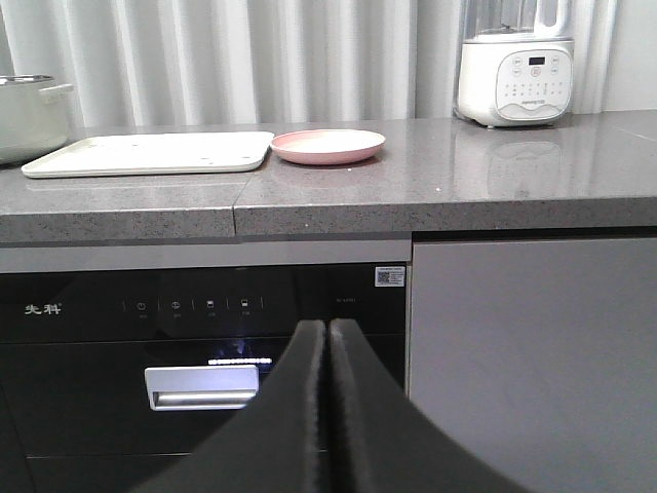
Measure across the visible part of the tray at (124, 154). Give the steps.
Real span ≈ 37.2 cm
Edges: (40, 157), (265, 150)
Span in the image = √((265 - 40)² + (157 - 150)²) = 225 px
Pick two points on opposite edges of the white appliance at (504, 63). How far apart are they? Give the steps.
Real span ≈ 21.2 cm
Edges: (461, 63), (572, 63)
Span in the image = 572 - 461 = 111 px
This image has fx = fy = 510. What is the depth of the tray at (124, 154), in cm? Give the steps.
Distance from the camera = focal length · real span / span in the image = 510 · 37.2 / 225 = 84.3 cm
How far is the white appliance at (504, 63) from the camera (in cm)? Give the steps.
Distance from the camera = focal length · real span / span in the image = 510 · 21.2 / 111 = 97.4 cm
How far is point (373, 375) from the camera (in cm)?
9.1
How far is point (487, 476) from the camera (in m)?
0.063
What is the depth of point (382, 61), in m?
1.208
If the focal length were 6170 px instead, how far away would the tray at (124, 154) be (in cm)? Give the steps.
Distance from the camera = focal length · real span / span in the image = 6170 · 37.2 / 225 = 1020.1 cm
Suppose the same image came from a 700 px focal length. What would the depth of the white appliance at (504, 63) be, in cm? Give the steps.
Distance from the camera = focal length · real span / span in the image = 700 · 21.2 / 111 = 133.7 cm
